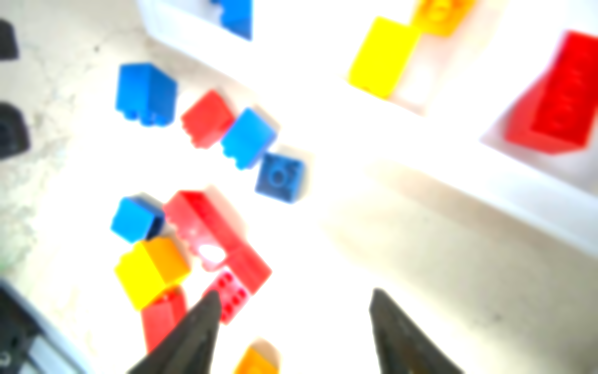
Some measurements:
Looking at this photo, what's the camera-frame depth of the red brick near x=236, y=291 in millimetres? 164
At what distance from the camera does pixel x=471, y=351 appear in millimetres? 152
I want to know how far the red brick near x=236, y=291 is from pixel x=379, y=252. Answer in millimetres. 116
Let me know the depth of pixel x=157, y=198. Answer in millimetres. 206
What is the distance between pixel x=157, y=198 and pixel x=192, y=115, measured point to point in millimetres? 84
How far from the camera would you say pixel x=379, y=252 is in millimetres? 167
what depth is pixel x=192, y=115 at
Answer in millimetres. 188
